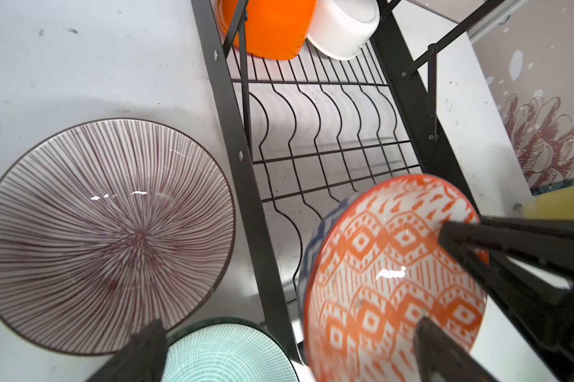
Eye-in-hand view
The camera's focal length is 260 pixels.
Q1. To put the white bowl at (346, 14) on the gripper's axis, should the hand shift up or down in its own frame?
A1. For pointing at the white bowl at (346, 14), the required vertical shift in the tool frame is up.

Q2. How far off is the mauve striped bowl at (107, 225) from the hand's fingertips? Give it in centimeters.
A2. It's 14.3 cm.

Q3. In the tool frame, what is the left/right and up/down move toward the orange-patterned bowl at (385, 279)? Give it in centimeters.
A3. The gripper should go 6.4 cm right and 4.3 cm down.

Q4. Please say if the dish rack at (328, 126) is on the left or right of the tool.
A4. I'd say right.

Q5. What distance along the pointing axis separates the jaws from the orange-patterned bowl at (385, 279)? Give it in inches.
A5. The orange-patterned bowl at (385, 279): 2.5 in.

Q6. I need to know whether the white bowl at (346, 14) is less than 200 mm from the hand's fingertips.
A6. no

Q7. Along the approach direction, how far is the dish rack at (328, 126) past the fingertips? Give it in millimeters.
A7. About 271 mm along the axis.

